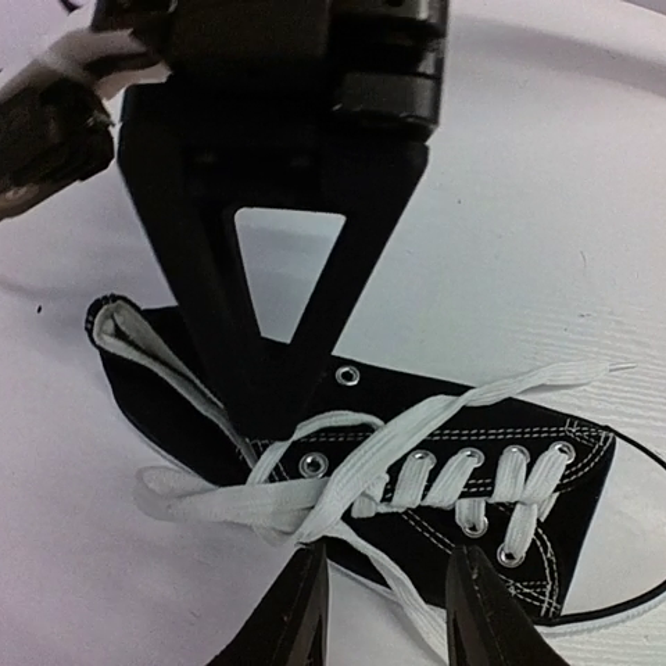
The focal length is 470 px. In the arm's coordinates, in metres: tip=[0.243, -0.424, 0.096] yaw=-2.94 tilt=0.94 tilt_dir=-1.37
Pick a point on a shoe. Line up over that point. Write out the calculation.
Shoe: pixel (407, 468)
Going straight down, the gripper lands at: (396, 561)
Error right in the picture ≈ 0.003 m
Error up in the picture ≈ 0.029 m
Picture right, in the arm's axes = (cos(yaw), sin(yaw)) = (cos(-2.94), sin(-2.94)) = (-0.980, -0.200)
Picture up, in the arm's axes = (-sin(yaw), cos(yaw)) = (0.200, -0.980)
Move = error right · picture right + error up · picture up = 0.003 · (-0.980, -0.200) + 0.029 · (0.200, -0.980) = (0.003, -0.029) m
Goal = tip + move = (0.243, -0.424) + (0.003, -0.029) = (0.246, -0.453) m
Distance to move = √(0.003² + (-0.029)²) = 0.029 m
Lined up to begin with (within 0.02 m)? 0.029 ≥ 0.02, so no
